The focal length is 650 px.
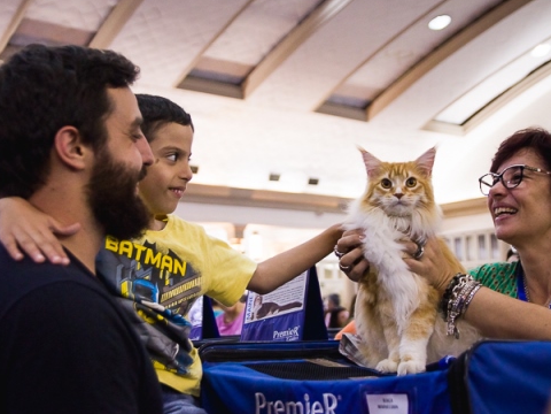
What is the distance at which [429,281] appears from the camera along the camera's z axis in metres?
1.72

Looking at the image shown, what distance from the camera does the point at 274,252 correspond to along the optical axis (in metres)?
17.3

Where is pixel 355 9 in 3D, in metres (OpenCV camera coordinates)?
(1.25, -3.08, 10.27)

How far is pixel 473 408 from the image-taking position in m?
1.04

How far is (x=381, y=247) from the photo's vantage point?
1756 mm

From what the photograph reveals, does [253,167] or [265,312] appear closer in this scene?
[265,312]

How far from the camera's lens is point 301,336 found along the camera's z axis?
238 cm

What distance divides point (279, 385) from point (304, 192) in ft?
42.4

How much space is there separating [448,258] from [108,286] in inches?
36.2

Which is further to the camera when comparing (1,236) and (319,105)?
(319,105)

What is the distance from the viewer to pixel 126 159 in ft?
4.06

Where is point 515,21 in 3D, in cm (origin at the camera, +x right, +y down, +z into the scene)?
(425, -328, 1167)

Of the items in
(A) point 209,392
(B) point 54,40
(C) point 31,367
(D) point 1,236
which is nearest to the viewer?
(C) point 31,367

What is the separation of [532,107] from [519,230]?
13.1 meters

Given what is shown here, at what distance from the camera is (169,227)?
6.56ft

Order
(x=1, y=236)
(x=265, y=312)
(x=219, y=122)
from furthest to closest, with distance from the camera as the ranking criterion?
(x=219, y=122) → (x=265, y=312) → (x=1, y=236)

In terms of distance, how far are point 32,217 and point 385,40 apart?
10.9 m

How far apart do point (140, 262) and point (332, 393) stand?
2.41 feet

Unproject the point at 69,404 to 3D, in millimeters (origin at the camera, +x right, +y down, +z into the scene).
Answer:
(-295, 282, 928)

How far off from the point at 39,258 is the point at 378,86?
12612mm

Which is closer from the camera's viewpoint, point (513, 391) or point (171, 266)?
point (513, 391)

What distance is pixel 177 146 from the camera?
6.43 feet

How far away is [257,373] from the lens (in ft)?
5.16
